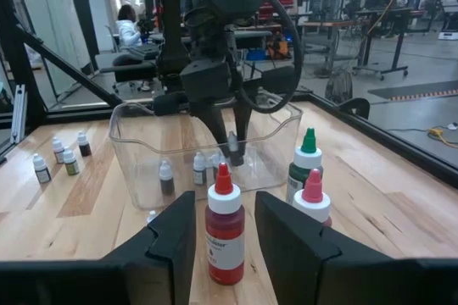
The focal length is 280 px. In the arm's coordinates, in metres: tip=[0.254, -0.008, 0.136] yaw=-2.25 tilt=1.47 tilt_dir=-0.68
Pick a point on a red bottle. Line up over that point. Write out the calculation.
Red bottle: pixel (226, 213)
Where the gripper would land: below the picture
Offset right in the picture ~ 0.010 m
Offset up in the picture ~ 0.086 m
Picture right, in the arm's axes = (cos(yaw), sin(yaw)) = (cos(-2.25), sin(-2.25)) = (-0.628, -0.778)
Picture up, in the arm's axes = (-sin(yaw), cos(yaw)) = (0.778, -0.628)
Move = offset right * picture right + offset up * picture up = 0.010 * (-0.628, -0.778) + 0.086 * (0.778, -0.628) = (0.061, -0.062) m
Goal = tip + move = (0.254, -0.008) + (0.061, -0.062) = (0.315, -0.070) m
Distance to move = sqrt(0.061**2 + (-0.062)**2) = 0.087 m
Lined up already (within 0.02 m)? 0.087 >= 0.02, so no
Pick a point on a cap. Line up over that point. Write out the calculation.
Cap: pixel (165, 169)
Where the gripper would land: below the picture
Offset right in the picture ~ -0.051 m
Offset up in the picture ~ 0.189 m
Picture right, in the arm's axes = (cos(yaw), sin(yaw)) = (cos(-2.25), sin(-2.25)) = (-0.628, -0.778)
Picture up, in the arm's axes = (-sin(yaw), cos(yaw)) = (0.778, -0.628)
Move = offset right * picture right + offset up * picture up = -0.051 * (-0.628, -0.778) + 0.189 * (0.778, -0.628) = (0.179, -0.079) m
Goal = tip + move = (0.254, -0.008) + (0.179, -0.079) = (0.433, -0.087) m
Distance to move = sqrt(0.179**2 + (-0.079)**2) = 0.196 m
Lined up already (within 0.02 m)? 0.196 >= 0.02, so no
